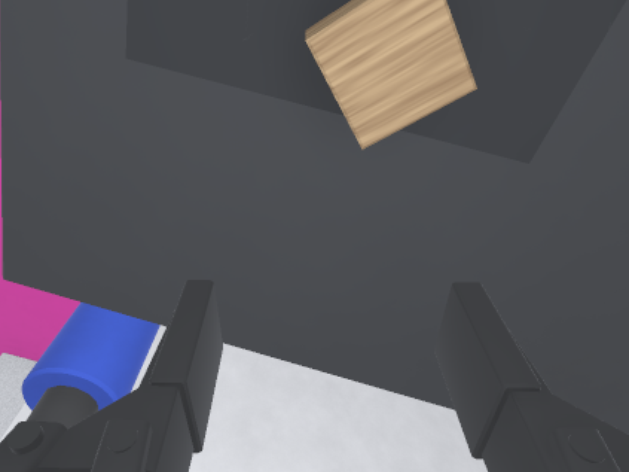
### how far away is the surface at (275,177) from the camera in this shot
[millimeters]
It's 261 mm away.

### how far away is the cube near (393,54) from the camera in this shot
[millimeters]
It's 173 mm away.

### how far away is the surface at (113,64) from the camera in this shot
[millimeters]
It's 222 mm away.

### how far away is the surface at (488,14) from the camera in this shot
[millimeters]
It's 216 mm away.

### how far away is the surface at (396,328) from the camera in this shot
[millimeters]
It's 333 mm away.

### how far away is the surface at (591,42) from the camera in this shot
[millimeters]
It's 225 mm away.

